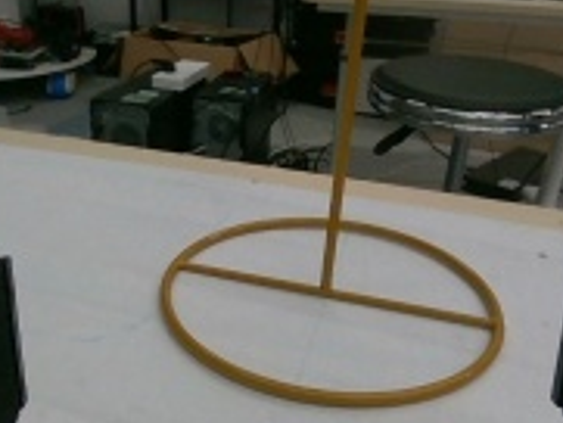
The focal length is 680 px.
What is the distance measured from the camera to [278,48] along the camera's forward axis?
9.263 ft

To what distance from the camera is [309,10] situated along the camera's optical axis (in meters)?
2.822

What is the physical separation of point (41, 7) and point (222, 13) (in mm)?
844

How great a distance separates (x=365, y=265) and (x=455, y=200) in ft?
0.441

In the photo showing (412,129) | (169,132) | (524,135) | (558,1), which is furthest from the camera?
(169,132)

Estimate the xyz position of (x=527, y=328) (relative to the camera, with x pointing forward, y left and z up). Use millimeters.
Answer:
(313, -110, -53)

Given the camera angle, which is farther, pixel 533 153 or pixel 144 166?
pixel 533 153

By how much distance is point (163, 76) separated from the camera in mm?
1782

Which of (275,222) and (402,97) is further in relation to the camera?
(402,97)

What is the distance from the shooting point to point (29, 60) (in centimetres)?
286.7

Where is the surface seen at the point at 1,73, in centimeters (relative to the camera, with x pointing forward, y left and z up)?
(276.6, 116.5, 57.7)

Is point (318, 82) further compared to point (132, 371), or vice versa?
point (318, 82)

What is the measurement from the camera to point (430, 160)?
2418 millimetres

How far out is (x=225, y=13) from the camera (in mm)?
3255

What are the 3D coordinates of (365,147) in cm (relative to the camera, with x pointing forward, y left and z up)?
(245.2, -29.0, 22.1)

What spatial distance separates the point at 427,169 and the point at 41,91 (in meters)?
1.704

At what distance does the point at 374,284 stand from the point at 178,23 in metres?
3.041

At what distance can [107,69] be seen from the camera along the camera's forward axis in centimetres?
321.7

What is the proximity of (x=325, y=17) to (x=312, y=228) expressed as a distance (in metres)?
2.524

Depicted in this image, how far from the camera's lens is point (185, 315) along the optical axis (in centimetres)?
30.1

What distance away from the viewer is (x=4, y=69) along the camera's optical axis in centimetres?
282.6

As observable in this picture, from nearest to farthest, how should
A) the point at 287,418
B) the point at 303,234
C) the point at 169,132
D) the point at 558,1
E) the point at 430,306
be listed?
the point at 287,418
the point at 430,306
the point at 303,234
the point at 558,1
the point at 169,132

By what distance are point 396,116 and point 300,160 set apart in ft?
3.790
